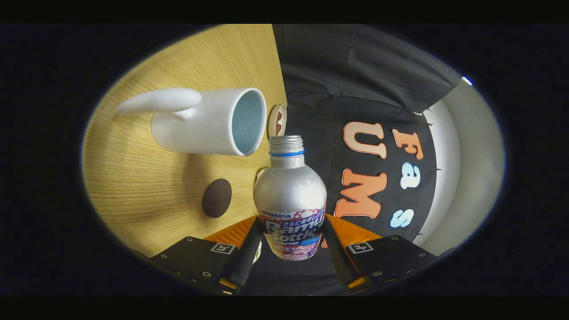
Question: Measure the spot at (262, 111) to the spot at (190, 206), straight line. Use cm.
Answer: ~17.7cm

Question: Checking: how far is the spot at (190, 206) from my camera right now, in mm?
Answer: ~166mm

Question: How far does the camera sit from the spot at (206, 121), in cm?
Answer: ~8.6cm

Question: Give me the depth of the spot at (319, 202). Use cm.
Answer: ~11.1cm

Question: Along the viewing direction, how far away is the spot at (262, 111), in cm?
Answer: ~14.0cm

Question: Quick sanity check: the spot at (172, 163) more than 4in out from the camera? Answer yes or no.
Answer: yes

